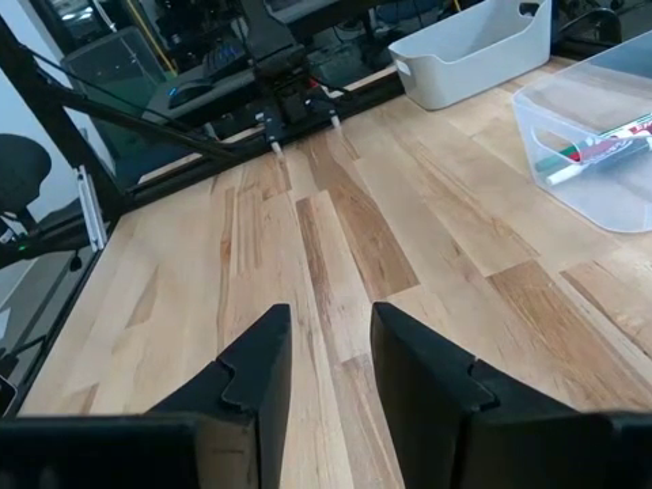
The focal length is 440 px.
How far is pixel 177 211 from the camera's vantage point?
0.689 meters

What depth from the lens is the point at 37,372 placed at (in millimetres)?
458

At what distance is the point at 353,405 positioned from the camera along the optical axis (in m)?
0.293

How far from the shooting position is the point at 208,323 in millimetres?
420

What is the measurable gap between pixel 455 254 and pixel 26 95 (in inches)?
26.20

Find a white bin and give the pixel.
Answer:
[476,49]

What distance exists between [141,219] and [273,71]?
0.325 meters

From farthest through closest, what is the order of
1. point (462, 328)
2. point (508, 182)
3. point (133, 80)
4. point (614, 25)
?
point (133, 80)
point (614, 25)
point (508, 182)
point (462, 328)

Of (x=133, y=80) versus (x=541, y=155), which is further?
(x=133, y=80)

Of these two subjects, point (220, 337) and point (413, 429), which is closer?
point (413, 429)

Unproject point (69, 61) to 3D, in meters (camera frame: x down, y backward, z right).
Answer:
(-1.055, -2.420, -1.477)

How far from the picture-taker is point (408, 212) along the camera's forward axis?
0.452 m

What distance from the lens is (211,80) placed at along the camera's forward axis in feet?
3.612

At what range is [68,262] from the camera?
708 millimetres

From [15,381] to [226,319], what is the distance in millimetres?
255

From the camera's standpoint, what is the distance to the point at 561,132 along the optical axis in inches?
18.38

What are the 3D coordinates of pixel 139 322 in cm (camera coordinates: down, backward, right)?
(8.5, -46.6, -20.4)

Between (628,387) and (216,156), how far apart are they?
2.131ft
